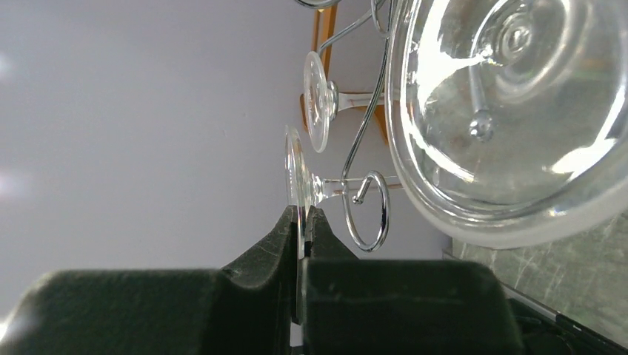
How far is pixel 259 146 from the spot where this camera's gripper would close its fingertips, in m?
0.48

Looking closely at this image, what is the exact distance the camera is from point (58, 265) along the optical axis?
22.48 inches

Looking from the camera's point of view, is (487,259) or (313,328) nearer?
(313,328)

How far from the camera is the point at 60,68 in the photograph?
556 millimetres

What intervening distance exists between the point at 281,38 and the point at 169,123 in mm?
263

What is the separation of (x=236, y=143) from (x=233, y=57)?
0.16 meters

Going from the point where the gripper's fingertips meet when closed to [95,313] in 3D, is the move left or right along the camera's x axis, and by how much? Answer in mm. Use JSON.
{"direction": "left", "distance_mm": 16}

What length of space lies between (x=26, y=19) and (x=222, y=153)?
0.39 metres

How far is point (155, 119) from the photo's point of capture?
0.58m

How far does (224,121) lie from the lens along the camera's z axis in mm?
603

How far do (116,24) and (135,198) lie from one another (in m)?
0.31

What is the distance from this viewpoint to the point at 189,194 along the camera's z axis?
600 mm

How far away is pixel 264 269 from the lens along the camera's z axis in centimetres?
7.7

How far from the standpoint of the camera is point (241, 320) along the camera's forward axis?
0.04 metres

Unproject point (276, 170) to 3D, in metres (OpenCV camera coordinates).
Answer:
(-0.084, -0.011, 0.623)

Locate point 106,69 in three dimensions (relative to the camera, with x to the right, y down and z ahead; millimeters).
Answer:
(-380, -191, 567)

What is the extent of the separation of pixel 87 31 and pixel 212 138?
0.28 meters

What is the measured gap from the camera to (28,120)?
55.3cm

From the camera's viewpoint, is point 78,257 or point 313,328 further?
point 78,257

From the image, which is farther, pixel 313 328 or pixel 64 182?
pixel 64 182

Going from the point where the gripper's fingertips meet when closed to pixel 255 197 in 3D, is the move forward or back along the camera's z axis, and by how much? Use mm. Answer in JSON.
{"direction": "forward", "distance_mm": 470}

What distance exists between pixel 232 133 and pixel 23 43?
0.38 meters

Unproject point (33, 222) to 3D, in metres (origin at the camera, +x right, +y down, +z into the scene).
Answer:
(-0.506, 0.082, 0.562)

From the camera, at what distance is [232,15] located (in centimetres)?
59.6

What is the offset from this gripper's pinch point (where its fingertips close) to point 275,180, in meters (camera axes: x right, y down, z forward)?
(-0.081, -0.009, 0.475)
